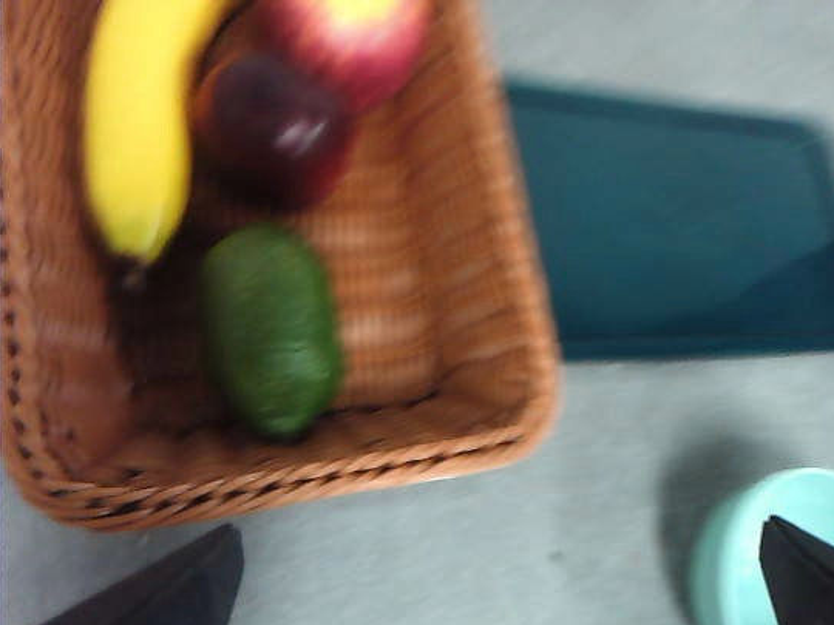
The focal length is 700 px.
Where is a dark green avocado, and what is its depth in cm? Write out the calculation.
Pixel: (275, 327)
Edge pixels: (255, 224), (287, 439)
Span in pixels = √((287 - 255)² + (439 - 224)²) = 217 px
Real span ≈ 8.6 cm
Distance = focal length × real span / span in pixels = 700 × 8.6 / 217 = 27.7 cm
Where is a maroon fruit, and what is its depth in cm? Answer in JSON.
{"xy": [278, 125], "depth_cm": 26.8}
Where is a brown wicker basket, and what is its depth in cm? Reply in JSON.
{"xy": [521, 346], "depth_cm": 29.5}
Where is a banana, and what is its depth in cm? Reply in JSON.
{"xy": [135, 116], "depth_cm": 26.7}
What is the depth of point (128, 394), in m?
0.281
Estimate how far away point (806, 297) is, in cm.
44.1
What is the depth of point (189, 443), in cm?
27.5
